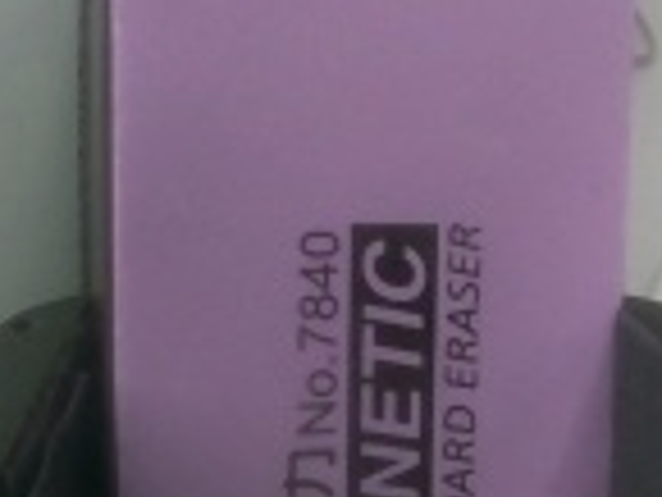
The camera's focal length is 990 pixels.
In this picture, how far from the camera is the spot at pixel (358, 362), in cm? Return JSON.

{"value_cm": 8.2}

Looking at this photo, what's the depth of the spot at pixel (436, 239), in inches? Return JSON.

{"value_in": 3.4}

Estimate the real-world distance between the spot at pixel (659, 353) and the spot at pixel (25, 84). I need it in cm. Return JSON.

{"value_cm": 7.3}

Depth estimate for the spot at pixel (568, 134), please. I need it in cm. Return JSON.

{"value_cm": 9.0}

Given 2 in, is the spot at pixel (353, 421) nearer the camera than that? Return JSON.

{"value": false}

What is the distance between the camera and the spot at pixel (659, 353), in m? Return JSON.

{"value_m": 0.082}

